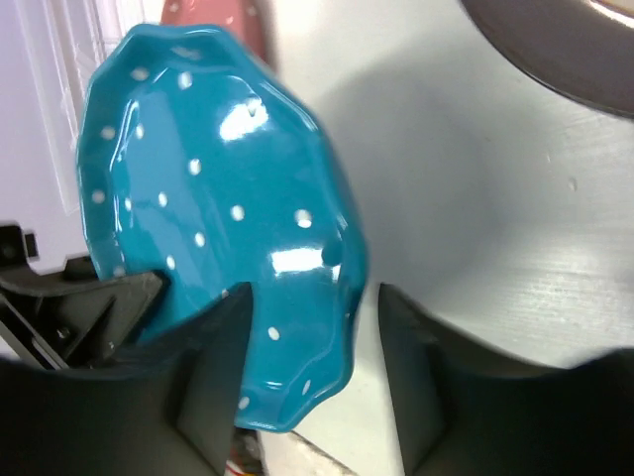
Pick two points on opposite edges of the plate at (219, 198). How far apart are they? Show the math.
Real size ≈ 17.6 cm
Edges: (113, 52), (334, 394)
Size in the image = sqrt((334 - 113)^2 + (394 - 52)^2) = 407 px
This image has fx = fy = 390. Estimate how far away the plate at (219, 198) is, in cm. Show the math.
Depth = focal length * real size / size in the image = 390 * 17.6 / 407 = 16.9 cm
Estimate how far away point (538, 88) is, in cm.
16.1
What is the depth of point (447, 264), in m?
0.213
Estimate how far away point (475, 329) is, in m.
0.206
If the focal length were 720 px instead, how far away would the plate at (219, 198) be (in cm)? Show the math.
Depth = focal length * real size / size in the image = 720 * 17.6 / 407 = 31.1 cm
